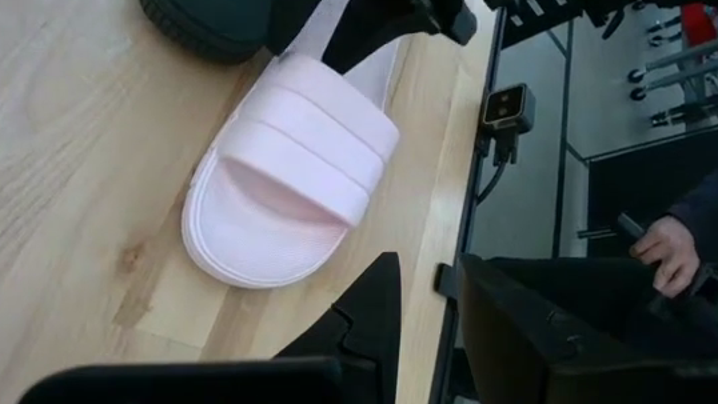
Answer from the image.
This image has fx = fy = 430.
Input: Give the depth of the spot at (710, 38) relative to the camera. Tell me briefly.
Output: Somewhere near 314.5 centimeters.
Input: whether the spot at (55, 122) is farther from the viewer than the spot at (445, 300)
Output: no
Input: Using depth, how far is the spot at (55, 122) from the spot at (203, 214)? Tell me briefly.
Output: Best guess: 8.1 centimeters.
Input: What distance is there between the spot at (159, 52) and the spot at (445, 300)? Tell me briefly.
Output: Somewhere around 28.0 centimeters.
